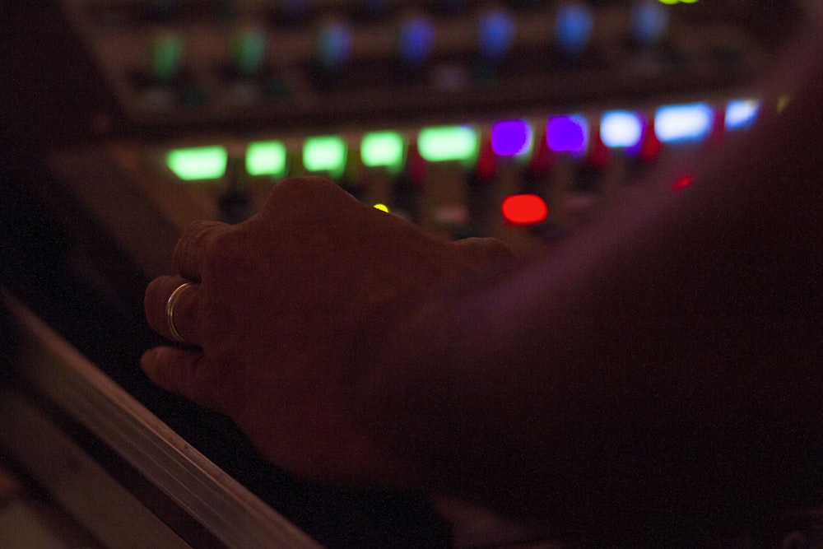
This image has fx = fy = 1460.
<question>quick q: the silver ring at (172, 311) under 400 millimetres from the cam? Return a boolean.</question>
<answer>false</answer>
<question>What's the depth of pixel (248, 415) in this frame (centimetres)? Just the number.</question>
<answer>52.5</answer>
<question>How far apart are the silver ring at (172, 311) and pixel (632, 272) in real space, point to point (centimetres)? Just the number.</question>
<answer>18.4</answer>
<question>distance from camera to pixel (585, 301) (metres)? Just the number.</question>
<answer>0.481</answer>
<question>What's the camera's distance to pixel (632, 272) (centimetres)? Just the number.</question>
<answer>47.7</answer>
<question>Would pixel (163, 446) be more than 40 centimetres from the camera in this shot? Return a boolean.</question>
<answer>true</answer>
